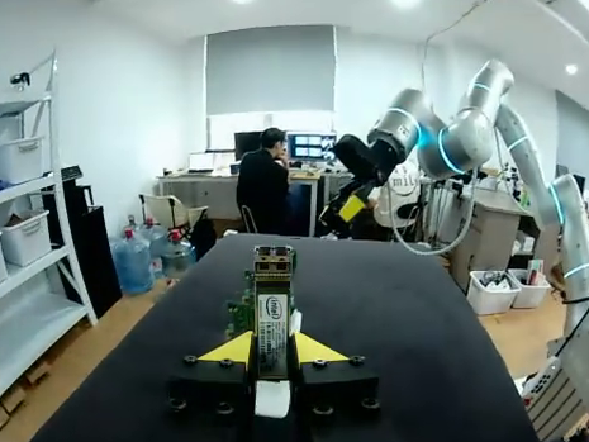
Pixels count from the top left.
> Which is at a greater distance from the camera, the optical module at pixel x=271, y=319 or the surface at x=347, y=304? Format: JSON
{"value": "surface at x=347, y=304"}
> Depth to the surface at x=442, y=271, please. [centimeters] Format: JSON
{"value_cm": 65.5}
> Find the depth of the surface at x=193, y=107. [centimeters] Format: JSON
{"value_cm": 313.9}
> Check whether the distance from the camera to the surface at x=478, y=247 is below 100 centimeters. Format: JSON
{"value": false}
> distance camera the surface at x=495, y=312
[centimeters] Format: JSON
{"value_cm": 147.7}
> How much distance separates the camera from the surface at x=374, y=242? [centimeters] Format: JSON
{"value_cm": 85.2}
